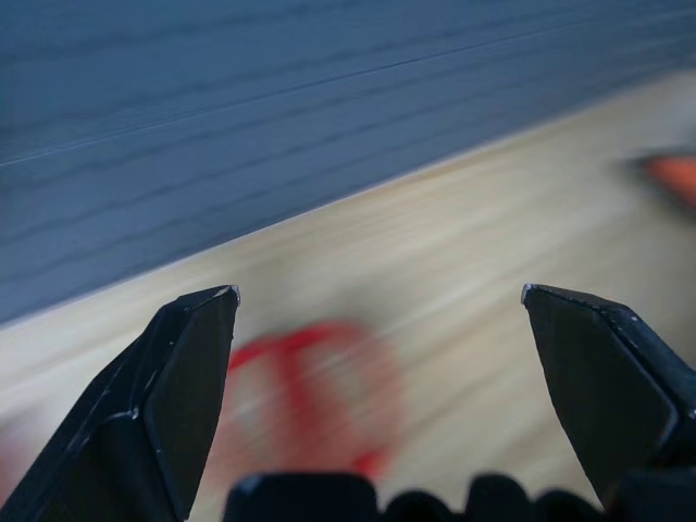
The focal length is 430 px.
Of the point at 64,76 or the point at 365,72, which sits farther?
the point at 365,72

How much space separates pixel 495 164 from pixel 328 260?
0.17m

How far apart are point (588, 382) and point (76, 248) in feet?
0.73

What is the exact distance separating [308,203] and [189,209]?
82 mm

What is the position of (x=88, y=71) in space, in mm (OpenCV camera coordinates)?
(-93, -69, 152)

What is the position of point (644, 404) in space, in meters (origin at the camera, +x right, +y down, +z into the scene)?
(0.046, 0.022, 0.065)

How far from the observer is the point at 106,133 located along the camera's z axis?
173 millimetres

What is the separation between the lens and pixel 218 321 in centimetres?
9.1

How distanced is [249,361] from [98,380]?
0.16m

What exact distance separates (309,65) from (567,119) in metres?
0.30

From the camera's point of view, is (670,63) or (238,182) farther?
(670,63)

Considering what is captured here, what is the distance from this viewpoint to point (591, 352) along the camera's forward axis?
78 mm

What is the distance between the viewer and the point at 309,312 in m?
0.25

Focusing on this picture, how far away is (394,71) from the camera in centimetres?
23.8

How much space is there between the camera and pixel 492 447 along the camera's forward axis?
21.3 cm

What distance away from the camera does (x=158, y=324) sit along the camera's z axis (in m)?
0.07

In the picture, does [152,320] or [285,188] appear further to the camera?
[285,188]

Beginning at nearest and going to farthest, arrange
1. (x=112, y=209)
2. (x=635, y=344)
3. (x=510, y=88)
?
(x=635, y=344) < (x=112, y=209) < (x=510, y=88)

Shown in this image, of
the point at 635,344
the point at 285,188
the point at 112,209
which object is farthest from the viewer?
the point at 285,188

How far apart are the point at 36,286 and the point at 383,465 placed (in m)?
0.20

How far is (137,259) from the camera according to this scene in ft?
0.78

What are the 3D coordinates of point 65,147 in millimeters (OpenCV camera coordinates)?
(-112, -46, 169)

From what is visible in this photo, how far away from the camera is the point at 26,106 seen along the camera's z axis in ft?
0.49
